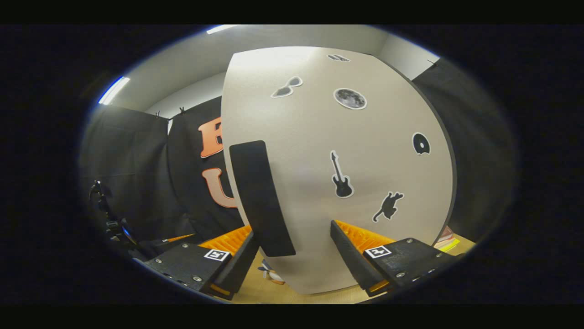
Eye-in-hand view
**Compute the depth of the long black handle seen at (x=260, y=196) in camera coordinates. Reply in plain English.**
Approximately 4.7 inches.

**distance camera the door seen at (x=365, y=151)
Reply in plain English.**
Estimated at 6.2 inches.

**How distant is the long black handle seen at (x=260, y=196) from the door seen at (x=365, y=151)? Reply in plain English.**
They're about 5.2 inches apart.

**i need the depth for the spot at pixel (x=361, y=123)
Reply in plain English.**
The spot at pixel (x=361, y=123) sits about 6.2 inches away.

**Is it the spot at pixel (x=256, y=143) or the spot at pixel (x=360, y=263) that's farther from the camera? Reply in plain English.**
That would be the spot at pixel (x=256, y=143).

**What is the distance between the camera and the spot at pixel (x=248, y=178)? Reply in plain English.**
About 4.6 inches.

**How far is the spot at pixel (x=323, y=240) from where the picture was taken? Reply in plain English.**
Approximately 6.2 inches.

